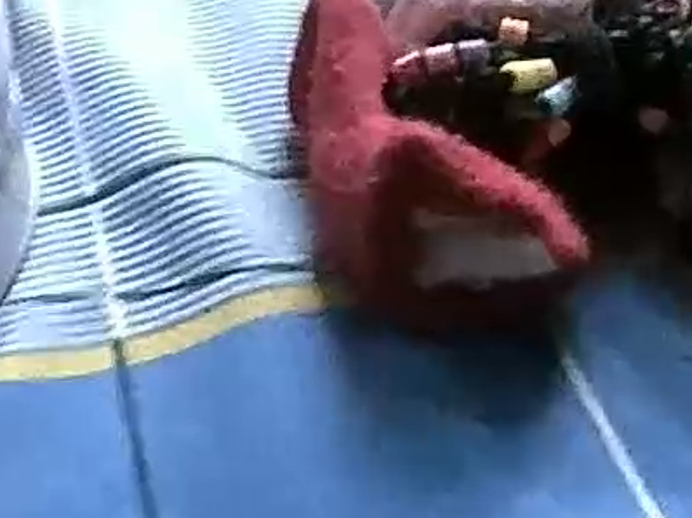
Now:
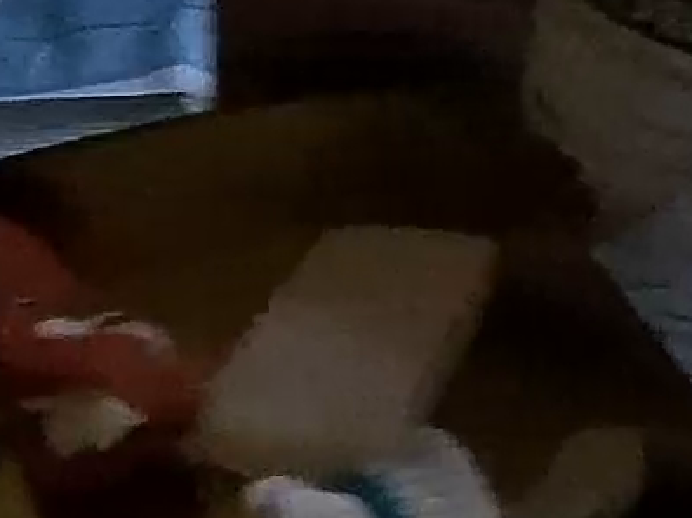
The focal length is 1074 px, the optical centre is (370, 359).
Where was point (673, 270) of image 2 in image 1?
out of view
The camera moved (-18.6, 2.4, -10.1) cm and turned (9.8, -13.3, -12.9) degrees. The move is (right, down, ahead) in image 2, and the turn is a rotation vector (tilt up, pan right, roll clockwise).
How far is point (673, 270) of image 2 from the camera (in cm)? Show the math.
Same point in image 1: out of view, so can't triangulate
Depth by eye ≈ 30.0 cm
